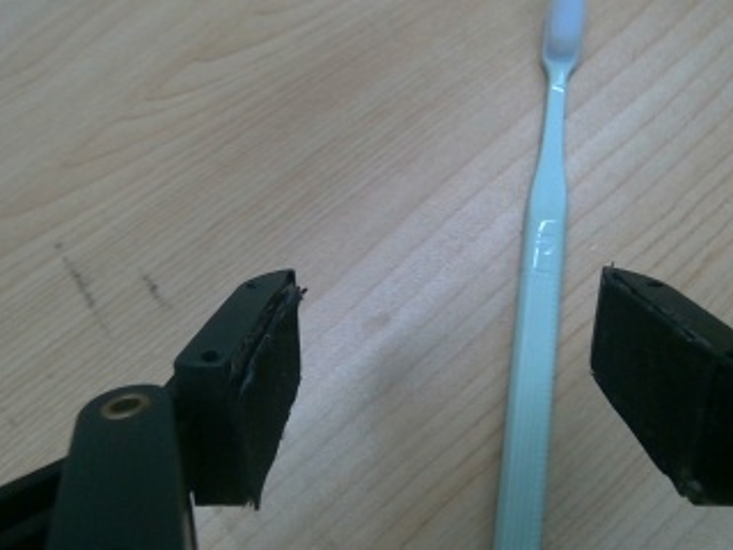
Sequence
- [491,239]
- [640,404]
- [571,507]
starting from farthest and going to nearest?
[491,239], [571,507], [640,404]

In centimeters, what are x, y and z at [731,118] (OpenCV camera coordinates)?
(12.0, -5.2, 15.6)

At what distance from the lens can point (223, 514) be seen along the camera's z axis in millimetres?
155

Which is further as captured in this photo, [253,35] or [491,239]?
[253,35]

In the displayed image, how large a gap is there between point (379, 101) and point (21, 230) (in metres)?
0.140

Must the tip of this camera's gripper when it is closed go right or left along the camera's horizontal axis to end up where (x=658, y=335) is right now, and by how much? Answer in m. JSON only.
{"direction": "right", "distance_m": 0.032}

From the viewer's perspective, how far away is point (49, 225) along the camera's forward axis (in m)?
0.189

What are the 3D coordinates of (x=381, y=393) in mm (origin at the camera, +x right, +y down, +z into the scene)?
(5, 37, 155)

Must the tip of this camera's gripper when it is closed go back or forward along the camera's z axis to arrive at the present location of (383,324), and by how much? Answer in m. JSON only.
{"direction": "forward", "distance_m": 0.047}

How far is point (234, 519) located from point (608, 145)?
16.9 centimetres

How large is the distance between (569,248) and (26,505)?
146 millimetres

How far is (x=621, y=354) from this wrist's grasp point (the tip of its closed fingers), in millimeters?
40

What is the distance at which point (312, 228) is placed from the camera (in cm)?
17.1

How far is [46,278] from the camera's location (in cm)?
18.4

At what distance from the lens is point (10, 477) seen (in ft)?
0.555

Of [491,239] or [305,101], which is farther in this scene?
[305,101]

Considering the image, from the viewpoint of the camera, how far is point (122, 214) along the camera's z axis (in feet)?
0.606

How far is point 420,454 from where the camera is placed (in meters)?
0.149

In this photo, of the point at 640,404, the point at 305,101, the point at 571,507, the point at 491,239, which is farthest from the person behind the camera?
the point at 305,101

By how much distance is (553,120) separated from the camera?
0.537 ft

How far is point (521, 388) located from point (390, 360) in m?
0.040

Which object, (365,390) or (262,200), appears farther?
(262,200)

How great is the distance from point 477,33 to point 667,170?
3.23 inches

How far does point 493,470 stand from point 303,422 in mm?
60

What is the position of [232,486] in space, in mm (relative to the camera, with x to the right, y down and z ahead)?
(-20, 31, 74)

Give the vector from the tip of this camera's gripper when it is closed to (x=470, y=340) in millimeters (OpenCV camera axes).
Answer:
(17, 13, 41)

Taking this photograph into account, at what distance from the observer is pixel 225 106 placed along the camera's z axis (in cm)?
18.8
